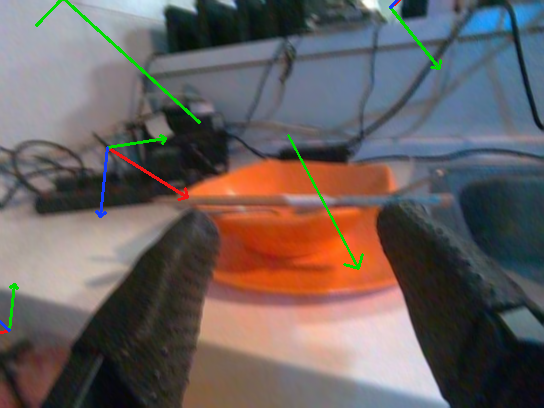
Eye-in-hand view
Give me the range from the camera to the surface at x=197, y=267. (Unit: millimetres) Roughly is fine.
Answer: 89 millimetres
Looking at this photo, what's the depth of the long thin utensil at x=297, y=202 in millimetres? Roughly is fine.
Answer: 251 millimetres
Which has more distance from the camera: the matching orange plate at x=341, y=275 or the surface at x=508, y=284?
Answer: the matching orange plate at x=341, y=275
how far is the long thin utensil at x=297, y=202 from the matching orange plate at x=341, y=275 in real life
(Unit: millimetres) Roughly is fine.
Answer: 67 millimetres
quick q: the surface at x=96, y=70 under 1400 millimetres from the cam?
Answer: yes
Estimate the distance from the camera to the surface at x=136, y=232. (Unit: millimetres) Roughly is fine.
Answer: 405 millimetres
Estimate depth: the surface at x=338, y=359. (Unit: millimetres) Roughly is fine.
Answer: 196 millimetres
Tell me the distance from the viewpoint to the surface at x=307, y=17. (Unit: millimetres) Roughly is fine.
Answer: 643 millimetres
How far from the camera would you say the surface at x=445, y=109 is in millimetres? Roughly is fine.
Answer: 577 millimetres
